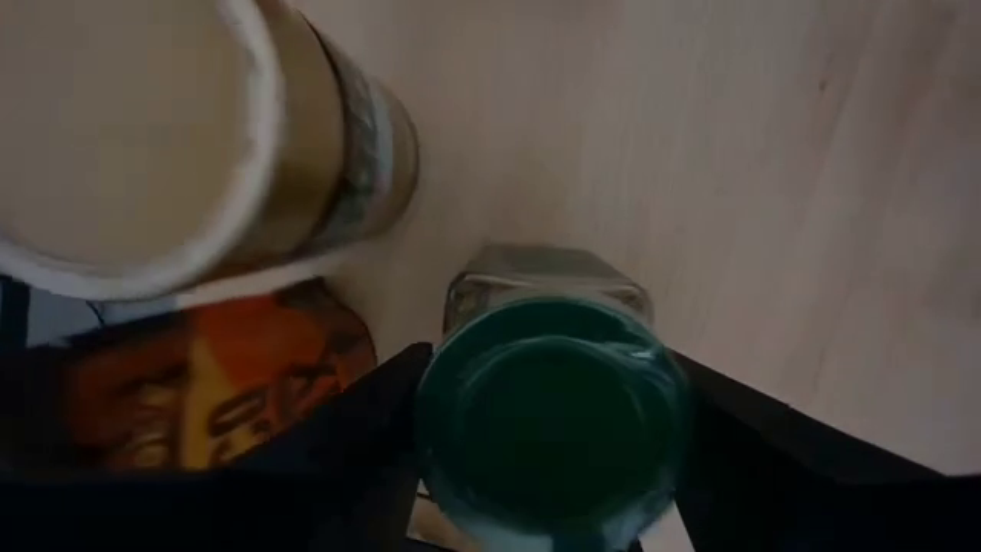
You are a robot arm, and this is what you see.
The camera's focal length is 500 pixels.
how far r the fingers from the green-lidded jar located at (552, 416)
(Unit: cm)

3.2 centimetres

